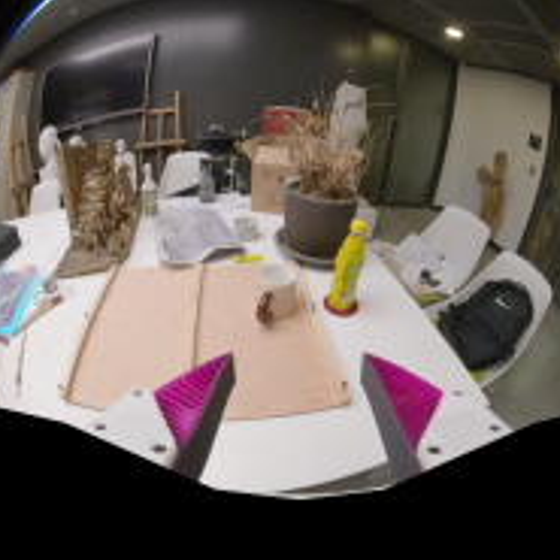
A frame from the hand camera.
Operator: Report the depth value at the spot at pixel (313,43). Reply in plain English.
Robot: The distance between the lens and the spot at pixel (313,43) is 1874 millimetres.
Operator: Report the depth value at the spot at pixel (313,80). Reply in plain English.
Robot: The distance between the lens and the spot at pixel (313,80) is 2145 millimetres.
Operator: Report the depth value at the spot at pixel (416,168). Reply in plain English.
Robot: The distance between the lens and the spot at pixel (416,168) is 3194 millimetres.
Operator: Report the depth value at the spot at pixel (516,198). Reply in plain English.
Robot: The distance between the lens and the spot at pixel (516,198) is 2241 millimetres.
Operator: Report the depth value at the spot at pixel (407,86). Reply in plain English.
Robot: The distance between the lens and the spot at pixel (407,86) is 2402 millimetres.
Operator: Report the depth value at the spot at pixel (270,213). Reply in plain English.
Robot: The distance between the lens and the spot at pixel (270,213) is 1097 millimetres.
